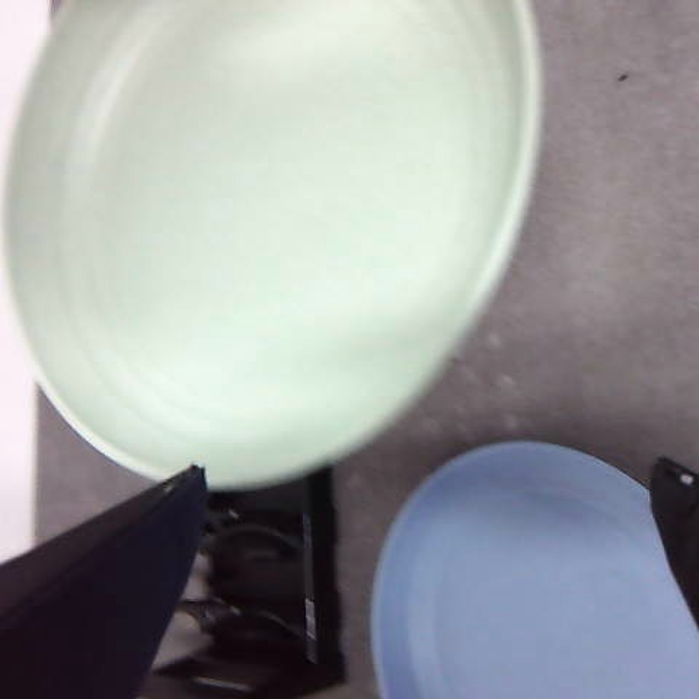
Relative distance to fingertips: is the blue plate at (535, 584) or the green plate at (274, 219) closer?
the blue plate
